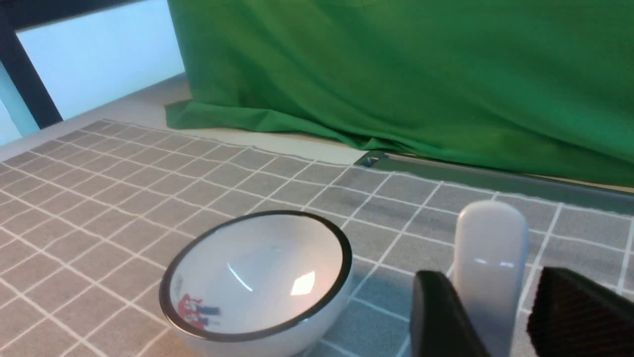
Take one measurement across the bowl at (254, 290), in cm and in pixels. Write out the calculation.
True size ≈ 11.2 cm
Edges: (161, 283), (350, 283)
Size in pixels = 350 − 161 = 189 px
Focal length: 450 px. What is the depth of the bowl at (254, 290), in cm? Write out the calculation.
Depth = focal length × true size / size in pixels = 450 × 11.2 / 189 = 26.7 cm
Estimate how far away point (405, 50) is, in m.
0.42
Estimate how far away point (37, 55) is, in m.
1.36
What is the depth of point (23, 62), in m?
1.32
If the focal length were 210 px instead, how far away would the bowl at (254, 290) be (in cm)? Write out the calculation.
Depth = focal length × true size / size in pixels = 210 × 11.2 / 189 = 12.4 cm
